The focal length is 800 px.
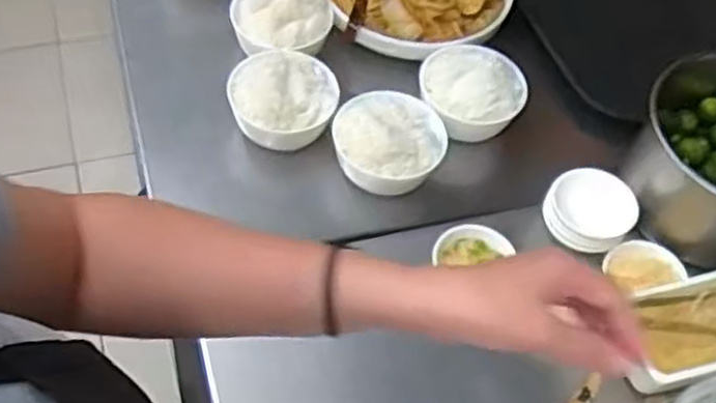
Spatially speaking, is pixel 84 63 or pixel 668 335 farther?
pixel 84 63

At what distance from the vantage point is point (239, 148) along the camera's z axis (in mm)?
786

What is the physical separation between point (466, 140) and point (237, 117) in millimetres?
234

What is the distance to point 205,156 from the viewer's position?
2.602ft

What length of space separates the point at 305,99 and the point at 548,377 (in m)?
0.33

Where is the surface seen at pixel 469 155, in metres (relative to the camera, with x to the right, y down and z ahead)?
(0.121, -0.049, 0.873)

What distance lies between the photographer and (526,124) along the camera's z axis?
2.970 ft

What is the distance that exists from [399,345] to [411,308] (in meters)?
0.23

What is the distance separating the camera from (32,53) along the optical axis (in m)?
2.07

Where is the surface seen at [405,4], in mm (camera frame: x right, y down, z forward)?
(51, -211, 860)

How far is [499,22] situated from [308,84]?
0.24 metres

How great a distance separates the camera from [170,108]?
799 mm

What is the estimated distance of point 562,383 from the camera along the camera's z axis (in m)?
0.65

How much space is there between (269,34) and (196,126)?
120mm

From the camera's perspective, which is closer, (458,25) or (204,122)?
(204,122)

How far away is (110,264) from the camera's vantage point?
43.4 centimetres

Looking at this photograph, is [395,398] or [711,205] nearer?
[395,398]

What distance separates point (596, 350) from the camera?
0.42m

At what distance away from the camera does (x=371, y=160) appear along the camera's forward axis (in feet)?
2.37

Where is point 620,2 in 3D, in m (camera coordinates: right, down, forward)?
(0.336, -0.256, 1.048)

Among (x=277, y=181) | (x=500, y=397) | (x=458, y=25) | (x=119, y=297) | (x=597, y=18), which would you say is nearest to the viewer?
(x=119, y=297)

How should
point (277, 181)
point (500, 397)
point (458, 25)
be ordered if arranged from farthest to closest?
point (458, 25) > point (277, 181) > point (500, 397)

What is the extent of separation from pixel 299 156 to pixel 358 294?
0.37m
